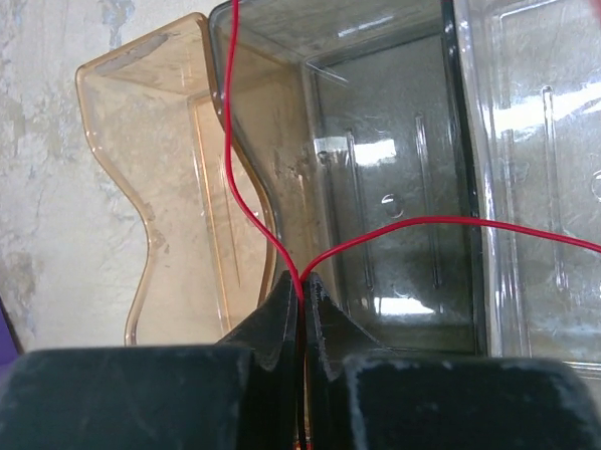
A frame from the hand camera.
From where this photo was taken, how far away is point column 232, row 222?
Answer: It's roughly 22.8 cm from the lens.
how far behind point column 591, row 448, depth-wise, is point column 269, row 325?
Answer: Point column 269, row 325 sits 6.3 cm further back.
depth from camera for point column 424, row 39
Answer: Around 16.5 cm.
Estimate the distance from the camera to point column 424, row 148.
Answer: Somewhere near 17.1 cm.
How far is point column 375, row 46 located from point column 424, row 148?
Answer: 5.0 cm or so.
What's the distance to point column 375, row 46 from the camera position?
Answer: Depth: 17.4 cm.
Tell me the distance from the camera to point column 405, row 36.
Answer: 16.7 cm or so.
